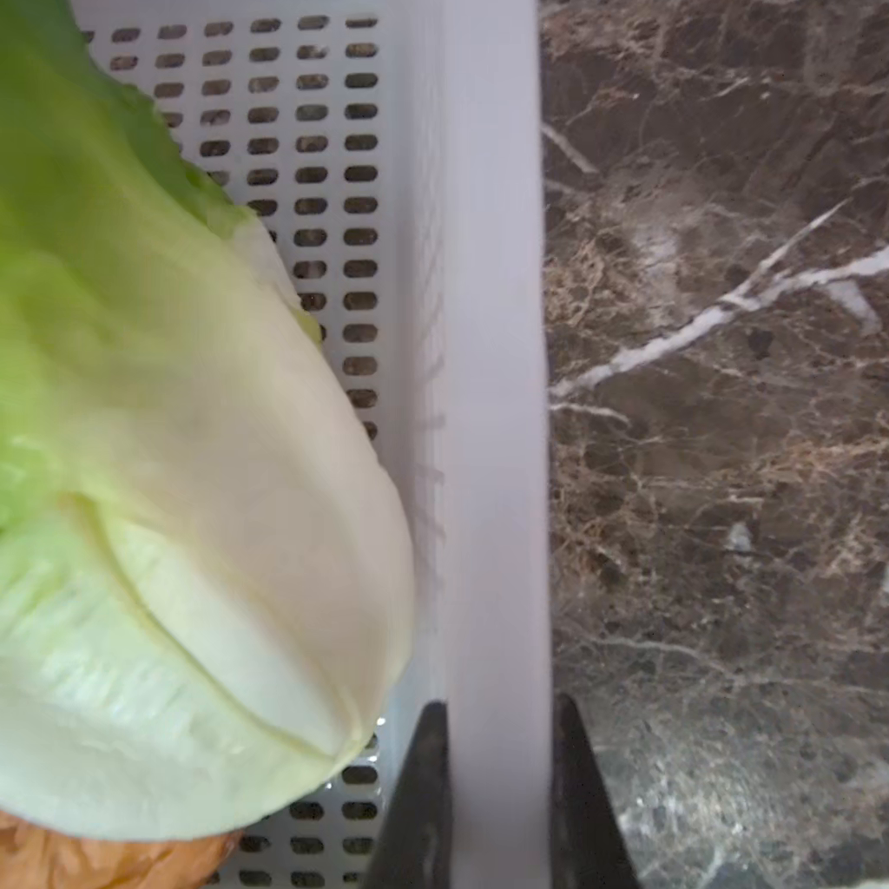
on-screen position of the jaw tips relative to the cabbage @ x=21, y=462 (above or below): Below
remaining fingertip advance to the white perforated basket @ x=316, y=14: 14.1cm
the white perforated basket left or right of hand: Left
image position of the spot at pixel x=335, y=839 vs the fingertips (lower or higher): Lower
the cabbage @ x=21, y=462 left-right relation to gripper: Left
